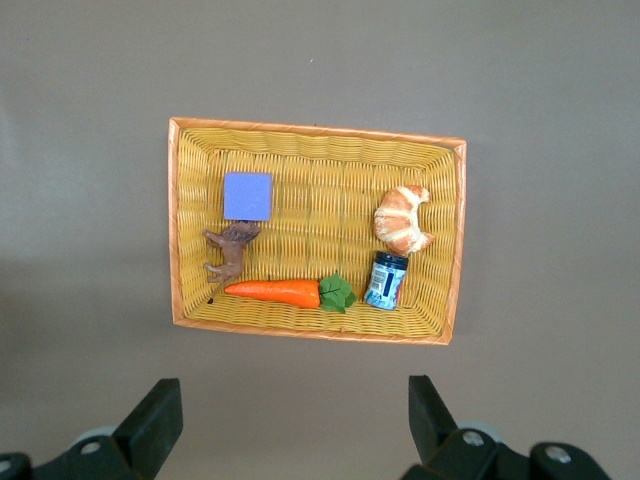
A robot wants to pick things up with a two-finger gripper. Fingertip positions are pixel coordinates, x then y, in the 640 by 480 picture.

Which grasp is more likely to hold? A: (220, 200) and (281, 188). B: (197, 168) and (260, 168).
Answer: A

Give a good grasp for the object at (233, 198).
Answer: [[221, 195], [279, 197]]

